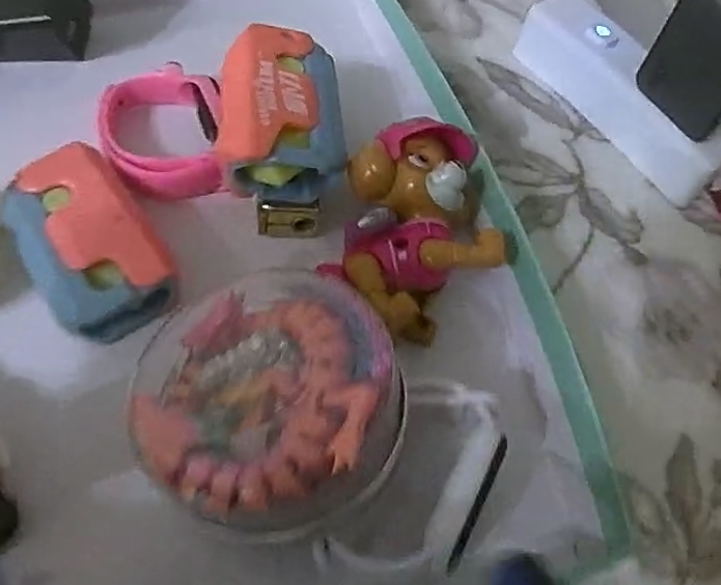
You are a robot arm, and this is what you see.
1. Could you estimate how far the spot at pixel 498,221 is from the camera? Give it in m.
0.210
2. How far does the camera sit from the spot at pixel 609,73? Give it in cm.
26.5
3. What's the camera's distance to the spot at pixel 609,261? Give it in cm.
24.1
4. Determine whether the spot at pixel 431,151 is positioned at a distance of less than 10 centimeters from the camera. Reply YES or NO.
NO
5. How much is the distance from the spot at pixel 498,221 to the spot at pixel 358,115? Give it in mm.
78
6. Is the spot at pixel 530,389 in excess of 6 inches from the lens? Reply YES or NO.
YES
